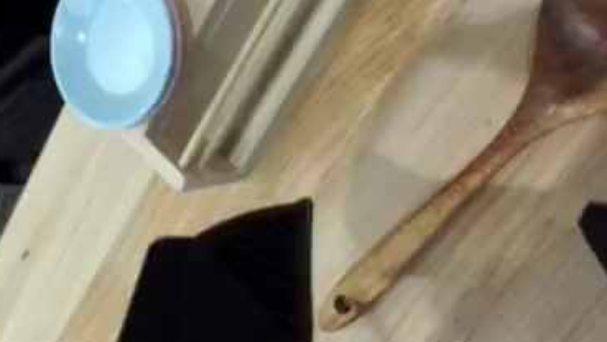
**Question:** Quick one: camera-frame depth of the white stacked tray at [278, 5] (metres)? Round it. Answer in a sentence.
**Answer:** In this image, the depth of the white stacked tray at [278, 5] is roughly 0.26 m.

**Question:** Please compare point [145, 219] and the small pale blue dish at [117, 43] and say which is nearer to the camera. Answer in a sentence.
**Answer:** Of point [145, 219] and the small pale blue dish at [117, 43], the camera is closer to the small pale blue dish at [117, 43].

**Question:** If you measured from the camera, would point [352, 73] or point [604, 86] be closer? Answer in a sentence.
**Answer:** Between point [352, 73] and point [604, 86], the one that comes first in depth is point [604, 86].

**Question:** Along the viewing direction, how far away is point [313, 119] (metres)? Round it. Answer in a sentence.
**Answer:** Point [313, 119] sits 0.31 m from the camera.

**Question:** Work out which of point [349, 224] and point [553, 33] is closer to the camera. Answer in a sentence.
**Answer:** Comparing point [349, 224] and point [553, 33], the smaller distance from the camera belongs to point [553, 33].

